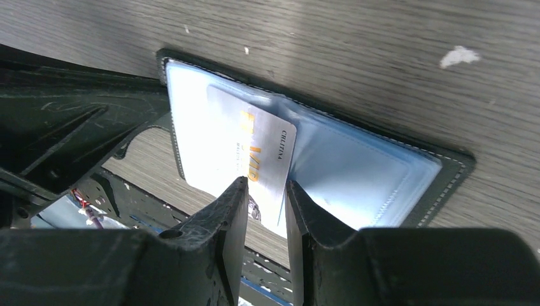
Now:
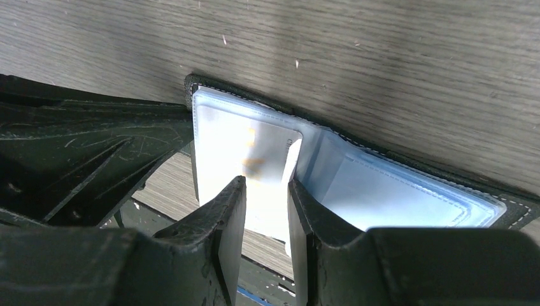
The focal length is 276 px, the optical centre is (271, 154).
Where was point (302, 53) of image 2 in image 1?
[249, 41]
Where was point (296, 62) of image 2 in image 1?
[246, 49]
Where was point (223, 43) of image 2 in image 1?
[186, 32]
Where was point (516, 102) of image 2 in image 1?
[420, 84]
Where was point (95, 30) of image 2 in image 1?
[80, 20]
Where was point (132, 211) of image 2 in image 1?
[124, 192]
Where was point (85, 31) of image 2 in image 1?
[71, 20]
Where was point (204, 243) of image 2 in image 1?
on the gripper
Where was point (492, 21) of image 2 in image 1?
[392, 13]
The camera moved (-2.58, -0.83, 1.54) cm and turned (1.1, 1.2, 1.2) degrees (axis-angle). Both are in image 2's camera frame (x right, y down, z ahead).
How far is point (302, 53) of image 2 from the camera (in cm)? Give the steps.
Same point in image 1: (249, 41)
Lens distortion: small
With the camera's turn undone = (249, 41) rotated by (-1.1, -1.2, -1.2) degrees = (241, 47)
Disparity in x = 241 - 302 = -61 px
Pixels from centre = 241 - 271 = -30 px
Depth = (focal length * move right - pixels from centre * move ahead) / disparity = (276 * (-2.58) - (-30) * 1.54) / (-61) = (-712.08 - (-46.2)) / (-61) = -665.88 / (-61) = 10.9 cm
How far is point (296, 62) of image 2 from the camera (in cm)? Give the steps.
Same point in image 1: (246, 49)
Lens distortion: small
With the camera's turn undone = (246, 49) rotated by (-1.1, -1.2, -1.2) degrees = (238, 55)
Disparity in x = 238 - 296 = -58 px
Pixels from centre = 238 - 271 = -33 px
Depth = (focal length * move right - pixels from centre * move ahead) / disparity = (276 * (-2.58) - (-33) * 1.54) / (-58) = (-712.08 - (-50.82)) / (-58) = -661.26 / (-58) = 11.4 cm
